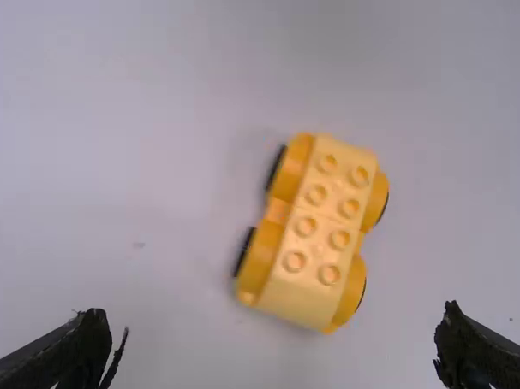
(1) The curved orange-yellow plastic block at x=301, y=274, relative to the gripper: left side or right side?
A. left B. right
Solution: B. right
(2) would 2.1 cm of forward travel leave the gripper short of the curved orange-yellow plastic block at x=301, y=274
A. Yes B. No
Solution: A. Yes
